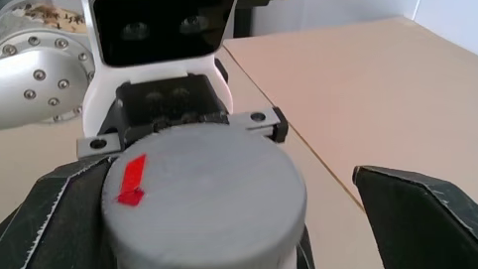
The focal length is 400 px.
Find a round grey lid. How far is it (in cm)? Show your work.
Pixel: (214, 217)
Edge pixels: (102, 205), (305, 205)
Size in pixels = 305 - 102 = 203 px
Actual size ~ 4.4 cm
Distance from the camera = focal length * actual size / size in pixels = 400 * 4.4 / 203 = 8.7 cm
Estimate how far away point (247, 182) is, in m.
0.089
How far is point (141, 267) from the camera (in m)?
0.082
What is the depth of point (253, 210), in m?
0.083
